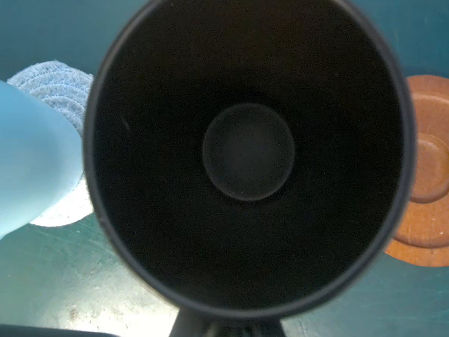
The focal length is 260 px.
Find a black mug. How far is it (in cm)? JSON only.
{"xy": [274, 175], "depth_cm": 15.4}
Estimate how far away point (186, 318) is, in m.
0.066
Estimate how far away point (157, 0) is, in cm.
7.9
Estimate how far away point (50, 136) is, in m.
0.137
